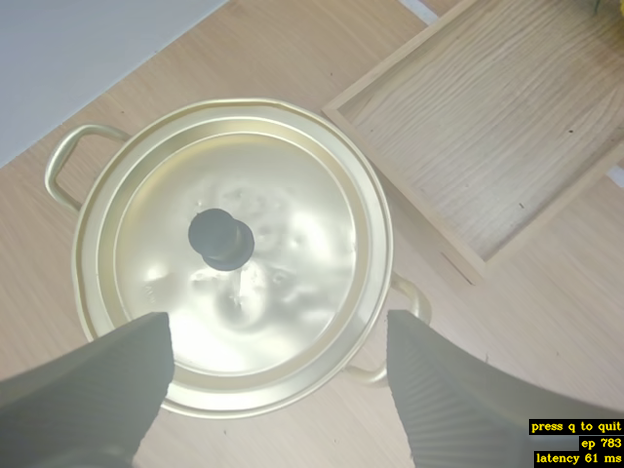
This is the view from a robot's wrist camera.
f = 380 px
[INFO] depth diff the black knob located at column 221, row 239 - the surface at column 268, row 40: -14.3 cm
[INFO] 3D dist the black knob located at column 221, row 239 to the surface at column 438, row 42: 23.6 cm
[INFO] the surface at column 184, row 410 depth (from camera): 18.3 cm
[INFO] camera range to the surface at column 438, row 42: 29.4 cm
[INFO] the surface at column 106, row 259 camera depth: 20.7 cm
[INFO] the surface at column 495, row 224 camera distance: 25.9 cm
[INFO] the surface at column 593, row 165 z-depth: 26.4 cm
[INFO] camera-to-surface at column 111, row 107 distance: 31.2 cm
